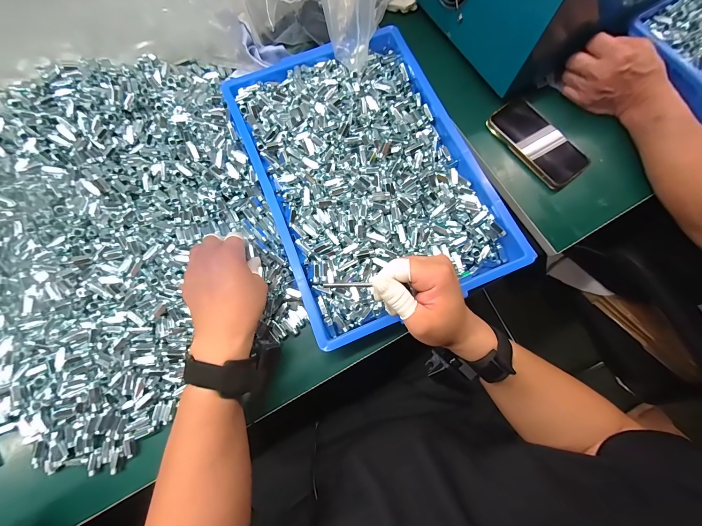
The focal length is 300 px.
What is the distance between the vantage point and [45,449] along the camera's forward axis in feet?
1.132

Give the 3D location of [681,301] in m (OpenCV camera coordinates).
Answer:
(0.575, 0.067, 0.516)

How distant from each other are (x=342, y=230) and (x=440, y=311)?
16.9 cm

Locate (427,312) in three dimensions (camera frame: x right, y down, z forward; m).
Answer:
(0.072, 0.047, 0.280)

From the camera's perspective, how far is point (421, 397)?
0.475m

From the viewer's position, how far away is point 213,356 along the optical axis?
29.0 cm

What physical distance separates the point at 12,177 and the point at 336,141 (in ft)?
1.560

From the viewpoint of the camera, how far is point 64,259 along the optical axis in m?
0.392

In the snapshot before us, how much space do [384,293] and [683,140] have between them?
48.3 centimetres

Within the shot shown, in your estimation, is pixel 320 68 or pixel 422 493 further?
pixel 320 68

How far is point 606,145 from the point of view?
461 mm

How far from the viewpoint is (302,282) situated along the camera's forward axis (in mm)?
366

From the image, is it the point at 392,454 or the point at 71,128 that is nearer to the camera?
the point at 392,454

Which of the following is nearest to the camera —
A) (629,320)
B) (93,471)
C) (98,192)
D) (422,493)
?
(422,493)

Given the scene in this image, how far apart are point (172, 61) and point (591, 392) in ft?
2.522

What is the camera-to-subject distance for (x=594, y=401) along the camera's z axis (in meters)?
0.334

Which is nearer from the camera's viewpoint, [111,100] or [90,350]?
[90,350]

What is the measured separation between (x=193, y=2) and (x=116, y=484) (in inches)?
24.62

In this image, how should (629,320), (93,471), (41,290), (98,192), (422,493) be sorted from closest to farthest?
(422,493)
(93,471)
(41,290)
(98,192)
(629,320)

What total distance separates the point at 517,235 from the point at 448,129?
0.584 ft

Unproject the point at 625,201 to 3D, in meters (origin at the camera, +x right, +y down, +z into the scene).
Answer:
(0.414, -0.092, 0.446)

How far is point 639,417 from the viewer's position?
3.415ft

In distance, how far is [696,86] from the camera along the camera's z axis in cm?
43.2
